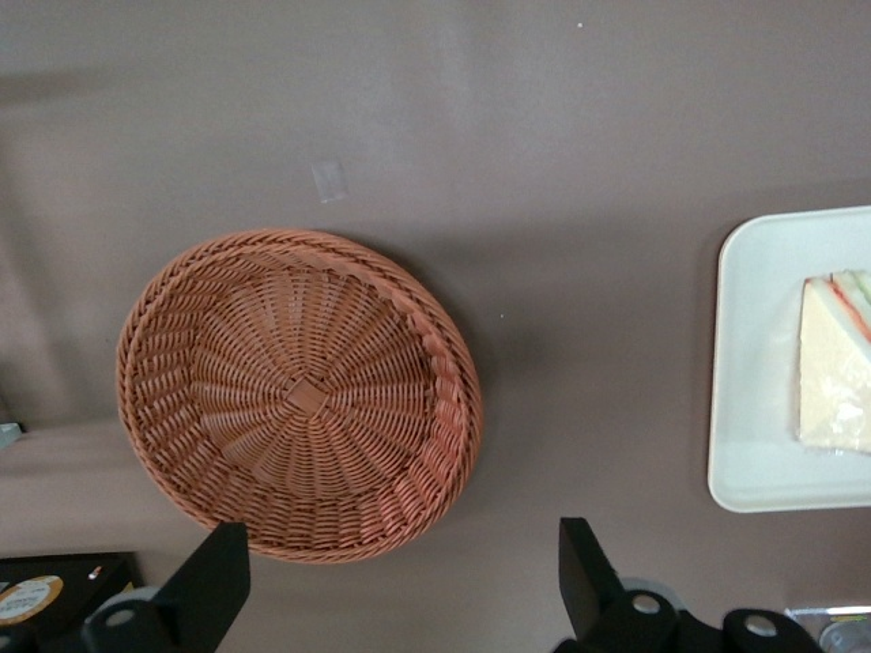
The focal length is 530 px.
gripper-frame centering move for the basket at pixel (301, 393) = left by 0.11 m / down by 0.05 m
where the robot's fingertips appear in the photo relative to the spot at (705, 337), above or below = below
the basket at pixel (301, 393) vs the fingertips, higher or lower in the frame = higher
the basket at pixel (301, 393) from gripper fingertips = 0.33 m
